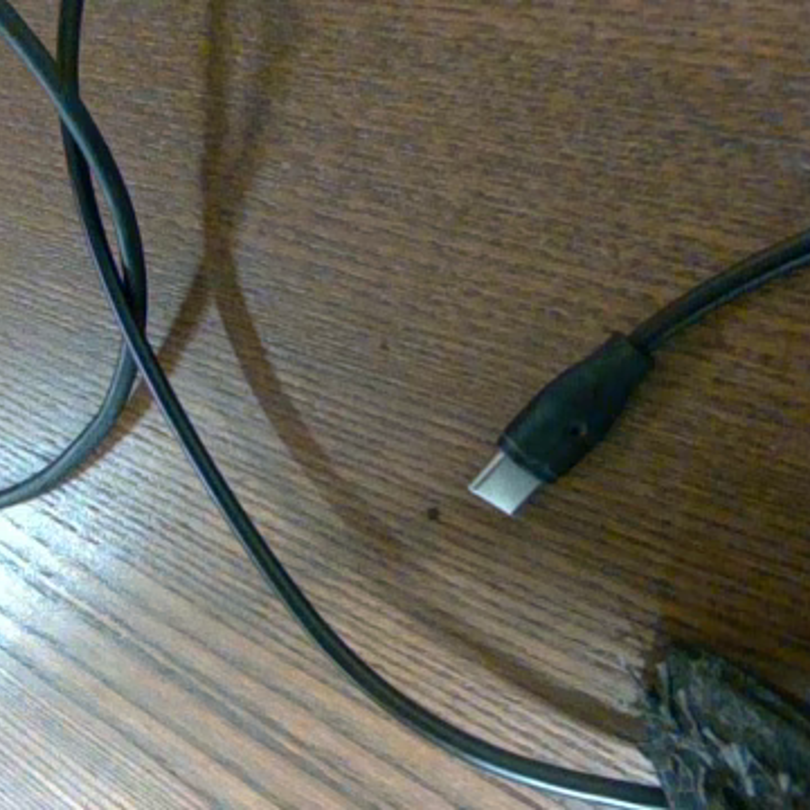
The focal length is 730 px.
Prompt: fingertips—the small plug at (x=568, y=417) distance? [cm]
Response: around 4.7 centimeters

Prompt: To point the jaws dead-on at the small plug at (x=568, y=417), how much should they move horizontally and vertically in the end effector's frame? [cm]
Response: right: 3.4 centimeters, then up: 3.0 centimeters

